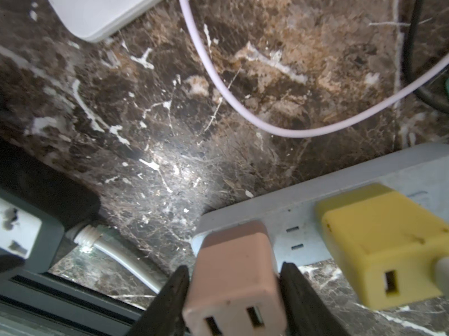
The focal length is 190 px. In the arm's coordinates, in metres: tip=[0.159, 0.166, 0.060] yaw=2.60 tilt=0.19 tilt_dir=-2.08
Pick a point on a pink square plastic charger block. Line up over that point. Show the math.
Pink square plastic charger block: pixel (229, 252)
Going straight down, the gripper lands at: (237, 274)
Error right in the picture ≈ -0.003 m
Error up in the picture ≈ 0.010 m
Picture right, in the arm's axes = (cos(yaw), sin(yaw)) = (cos(2.60), sin(2.60)) = (-0.857, 0.516)
Picture up, in the arm's axes = (-sin(yaw), cos(yaw)) = (-0.516, -0.857)
Move = error right × picture right + error up × picture up = -0.003 × (-0.857, 0.516) + 0.010 × (-0.516, -0.857) = (-0.003, -0.010) m
Goal = tip + move = (0.159, 0.166) + (-0.003, -0.010) = (0.156, 0.156) m
Distance to move = √((-0.003)² + (-0.010)²) = 0.010 m
Lined up before moving (within 0.02 m)? 0.010 < 0.02, so yes
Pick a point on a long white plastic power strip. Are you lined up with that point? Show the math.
Long white plastic power strip: pixel (297, 215)
Going straight down, the gripper lands at: (237, 274)
Error right in the picture ≈ 0.036 m
Error up in the picture ≈ 0.017 m
Picture right, in the arm's axes = (cos(yaw), sin(yaw)) = (cos(2.60), sin(2.60)) = (-0.857, 0.516)
Picture up, in the arm's axes = (-sin(yaw), cos(yaw)) = (-0.516, -0.857)
Move = error right × picture right + error up × picture up = 0.036 × (-0.857, 0.516) + 0.017 × (-0.516, -0.857) = (-0.040, 0.004) m
Goal = tip + move = (0.159, 0.166) + (-0.040, 0.004) = (0.119, 0.170) m
Distance to move = √((-0.040)² + 0.004²) = 0.040 m
Lined up (within 0.02 m)? 0.040 ≥ 0.02, so no
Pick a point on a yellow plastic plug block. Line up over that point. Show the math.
Yellow plastic plug block: pixel (390, 247)
Going straight down, the gripper lands at: (237, 274)
Error right in the picture ≈ 0.059 m
Error up in the picture ≈ 0.028 m
Picture right, in the arm's axes = (cos(yaw), sin(yaw)) = (cos(2.60), sin(2.60)) = (-0.857, 0.516)
Picture up, in the arm's axes = (-sin(yaw), cos(yaw)) = (-0.516, -0.857)
Move = error right × picture right + error up × picture up = 0.059 × (-0.857, 0.516) + 0.028 × (-0.516, -0.857) = (-0.065, 0.006) m
Goal = tip + move = (0.159, 0.166) + (-0.065, 0.006) = (0.094, 0.172) m
Distance to move = √((-0.065)² + 0.006²) = 0.065 m
Lined up before moving (within 0.02 m)? 0.065 ≥ 0.02, so no
